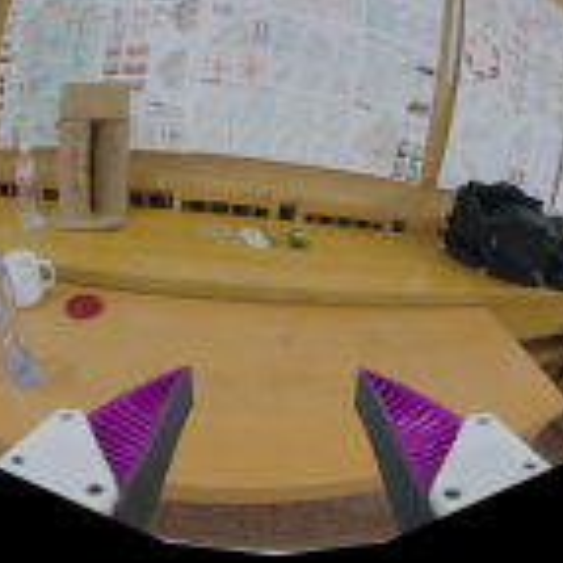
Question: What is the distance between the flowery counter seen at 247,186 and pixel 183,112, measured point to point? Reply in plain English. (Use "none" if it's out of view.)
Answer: none

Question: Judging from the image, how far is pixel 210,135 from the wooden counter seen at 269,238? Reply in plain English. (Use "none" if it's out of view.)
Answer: The distance of pixel 210,135 from the wooden counter seen at 269,238 is about 39.2 cm.

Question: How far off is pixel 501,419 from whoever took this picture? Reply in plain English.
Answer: Pixel 501,419 is at a depth of 52.8 cm.

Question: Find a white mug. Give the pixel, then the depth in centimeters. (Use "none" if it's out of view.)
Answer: 25,277, 54.7 cm

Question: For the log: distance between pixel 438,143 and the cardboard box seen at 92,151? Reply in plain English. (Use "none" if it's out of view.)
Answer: Measured point to point, pixel 438,143 and the cardboard box seen at 92,151 are 120.5 cm apart.

